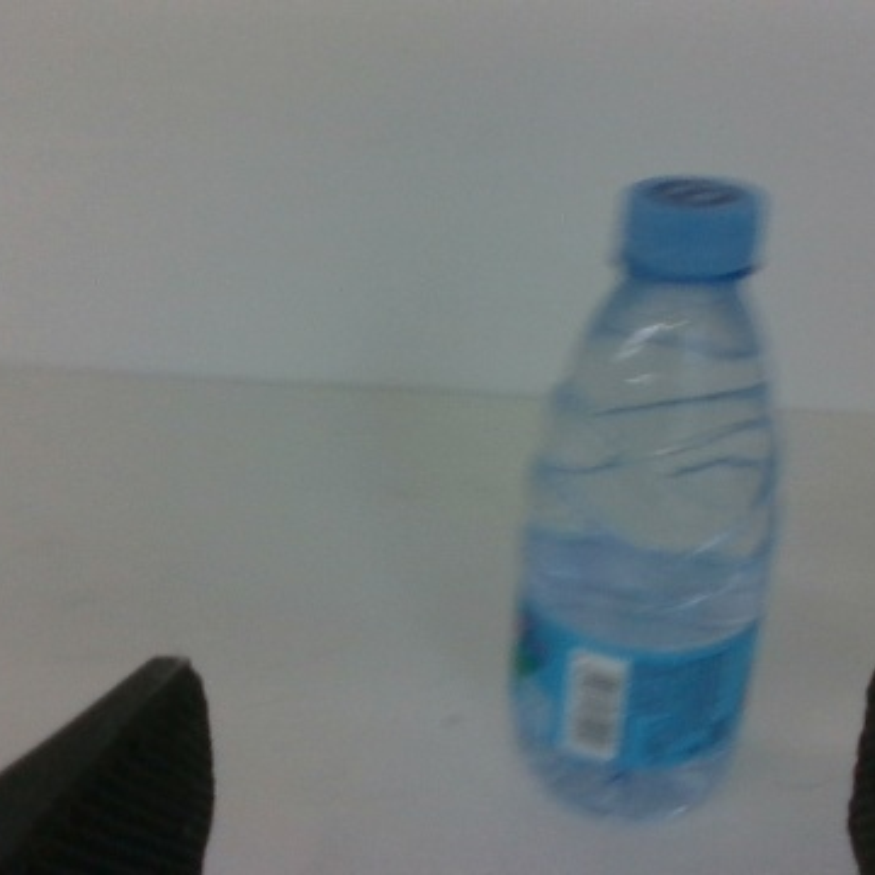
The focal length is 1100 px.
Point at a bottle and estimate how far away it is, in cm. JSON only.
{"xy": [669, 402], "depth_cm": 25.2}
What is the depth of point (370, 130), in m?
0.468
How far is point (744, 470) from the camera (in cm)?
26.0
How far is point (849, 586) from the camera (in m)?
0.400
